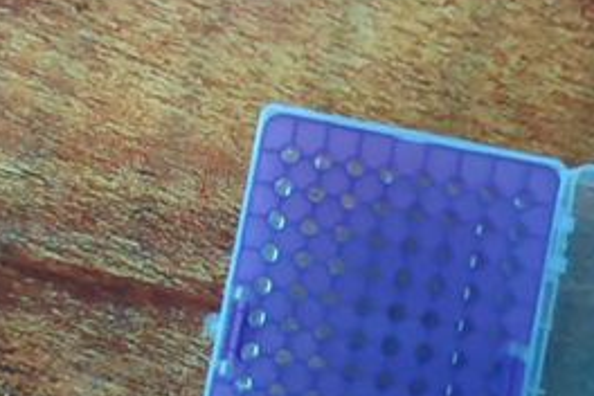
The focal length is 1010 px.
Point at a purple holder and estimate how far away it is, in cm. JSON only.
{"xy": [394, 235], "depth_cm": 26.7}
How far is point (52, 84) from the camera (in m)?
0.32
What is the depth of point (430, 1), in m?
0.32
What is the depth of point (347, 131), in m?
0.27
